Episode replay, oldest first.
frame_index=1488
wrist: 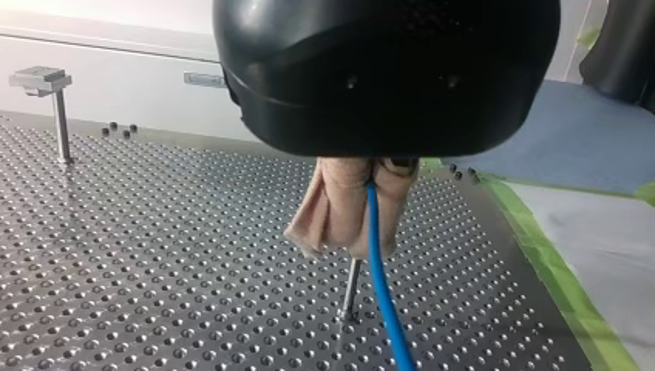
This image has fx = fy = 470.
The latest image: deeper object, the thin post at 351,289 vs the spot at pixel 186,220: the spot at pixel 186,220
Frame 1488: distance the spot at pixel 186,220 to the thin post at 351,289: 8 inches
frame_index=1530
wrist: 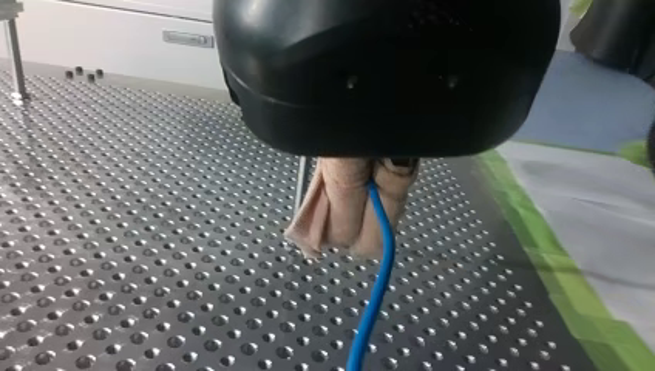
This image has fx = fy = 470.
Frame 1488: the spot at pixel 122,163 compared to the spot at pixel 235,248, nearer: the spot at pixel 235,248
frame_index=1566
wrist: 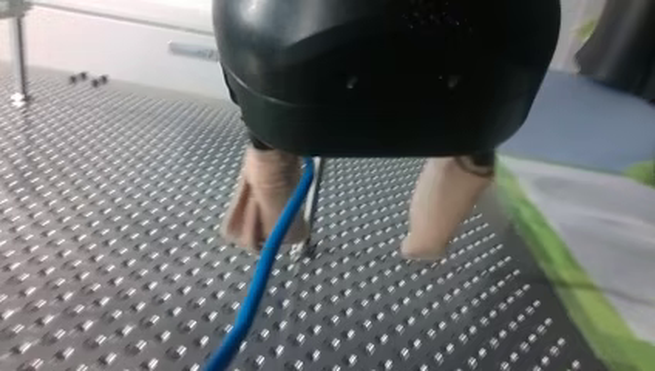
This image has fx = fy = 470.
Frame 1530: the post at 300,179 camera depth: 14 inches
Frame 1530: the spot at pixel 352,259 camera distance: 14 inches
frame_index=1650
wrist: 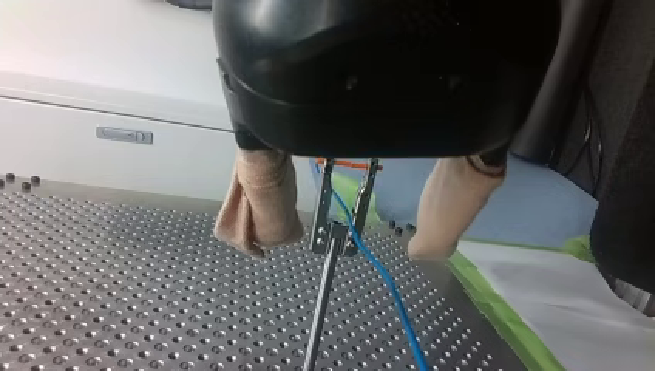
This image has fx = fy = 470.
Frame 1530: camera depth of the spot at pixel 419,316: 12 inches
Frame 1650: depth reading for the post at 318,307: 12 inches
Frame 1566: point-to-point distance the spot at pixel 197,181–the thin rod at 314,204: 6 inches
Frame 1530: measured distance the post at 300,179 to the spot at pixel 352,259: 3 inches
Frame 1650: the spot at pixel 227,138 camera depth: 42 inches
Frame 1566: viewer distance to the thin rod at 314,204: 13 inches
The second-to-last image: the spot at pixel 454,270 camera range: 14 inches
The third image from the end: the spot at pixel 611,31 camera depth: 43 inches
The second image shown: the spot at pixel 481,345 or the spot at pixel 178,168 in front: the spot at pixel 481,345
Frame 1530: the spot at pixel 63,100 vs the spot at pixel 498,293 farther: the spot at pixel 63,100
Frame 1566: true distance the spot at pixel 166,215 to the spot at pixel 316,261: 5 inches
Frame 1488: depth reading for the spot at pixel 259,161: 26 inches
